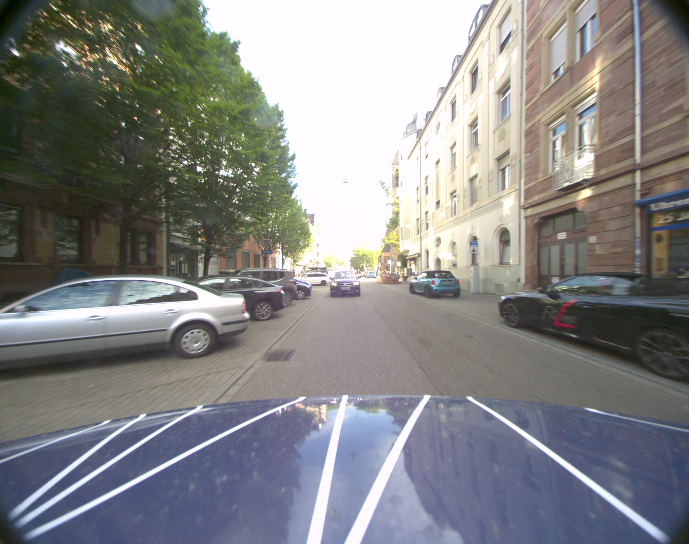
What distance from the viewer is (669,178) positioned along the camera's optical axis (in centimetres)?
605

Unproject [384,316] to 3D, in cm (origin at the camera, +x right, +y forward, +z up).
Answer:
(140, 882, -151)

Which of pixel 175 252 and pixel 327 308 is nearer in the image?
pixel 327 308

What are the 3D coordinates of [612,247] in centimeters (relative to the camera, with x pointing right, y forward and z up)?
(795, 722, 81)

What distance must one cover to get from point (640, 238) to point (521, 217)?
185 inches

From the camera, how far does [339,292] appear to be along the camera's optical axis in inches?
567

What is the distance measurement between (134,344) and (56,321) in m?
0.96

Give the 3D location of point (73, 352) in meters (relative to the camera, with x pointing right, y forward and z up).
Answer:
(-3.87, 3.44, -1.11)

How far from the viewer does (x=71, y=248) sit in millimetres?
10938

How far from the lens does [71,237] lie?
35.8 feet

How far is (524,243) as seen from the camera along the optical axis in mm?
10836

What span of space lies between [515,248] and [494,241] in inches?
70.6

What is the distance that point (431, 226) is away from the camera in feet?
76.3

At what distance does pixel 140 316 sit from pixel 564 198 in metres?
12.6

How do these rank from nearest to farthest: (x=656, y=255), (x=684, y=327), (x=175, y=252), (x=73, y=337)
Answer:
(x=684, y=327)
(x=73, y=337)
(x=656, y=255)
(x=175, y=252)

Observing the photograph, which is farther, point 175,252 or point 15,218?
point 175,252

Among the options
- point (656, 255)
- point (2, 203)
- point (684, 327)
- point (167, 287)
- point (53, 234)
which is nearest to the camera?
point (684, 327)

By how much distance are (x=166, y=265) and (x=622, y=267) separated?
21.7 metres

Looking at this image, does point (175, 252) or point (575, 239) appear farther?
point (175, 252)

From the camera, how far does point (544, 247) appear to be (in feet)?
32.8

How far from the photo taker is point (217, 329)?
445cm

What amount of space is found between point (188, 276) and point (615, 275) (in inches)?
907

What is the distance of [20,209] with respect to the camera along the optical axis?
8.82 metres
